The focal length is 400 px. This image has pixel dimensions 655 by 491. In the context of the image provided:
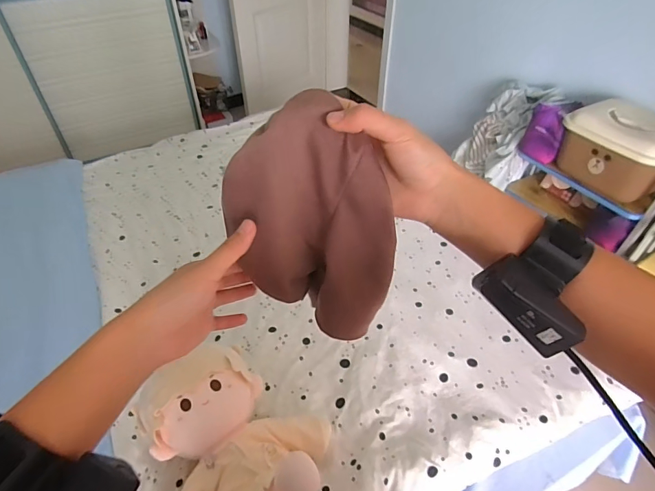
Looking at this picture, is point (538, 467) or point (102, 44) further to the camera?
point (102, 44)

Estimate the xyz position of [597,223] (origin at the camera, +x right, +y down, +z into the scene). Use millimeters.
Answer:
(966, -78, 1498)

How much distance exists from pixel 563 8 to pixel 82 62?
219.3 centimetres

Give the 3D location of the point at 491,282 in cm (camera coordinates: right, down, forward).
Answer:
(10.5, 2.4, 26.4)

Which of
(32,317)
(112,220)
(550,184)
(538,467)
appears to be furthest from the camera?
(550,184)

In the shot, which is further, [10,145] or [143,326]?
[10,145]

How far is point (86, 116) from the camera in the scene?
208.2 cm

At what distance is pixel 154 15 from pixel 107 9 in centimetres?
21.3

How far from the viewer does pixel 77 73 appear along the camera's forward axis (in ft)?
6.412

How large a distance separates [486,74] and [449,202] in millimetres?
2132

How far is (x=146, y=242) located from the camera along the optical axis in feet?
4.327

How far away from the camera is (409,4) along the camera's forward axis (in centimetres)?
219.7

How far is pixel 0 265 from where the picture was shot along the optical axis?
114.6cm

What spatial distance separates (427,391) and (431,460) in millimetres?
158

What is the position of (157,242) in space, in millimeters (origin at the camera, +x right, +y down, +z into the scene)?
(-577, -11, 1327)

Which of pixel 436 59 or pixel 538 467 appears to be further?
pixel 436 59

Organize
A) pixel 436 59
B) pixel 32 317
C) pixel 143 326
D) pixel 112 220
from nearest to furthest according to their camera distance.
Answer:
1. pixel 143 326
2. pixel 32 317
3. pixel 112 220
4. pixel 436 59

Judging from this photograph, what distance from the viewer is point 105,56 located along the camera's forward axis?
198.5 centimetres

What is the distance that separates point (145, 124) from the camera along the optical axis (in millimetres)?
2269

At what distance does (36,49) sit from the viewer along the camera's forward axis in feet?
5.884

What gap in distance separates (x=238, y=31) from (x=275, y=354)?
211.7 cm

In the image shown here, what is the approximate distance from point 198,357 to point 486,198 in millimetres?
658

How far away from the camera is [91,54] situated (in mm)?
1942
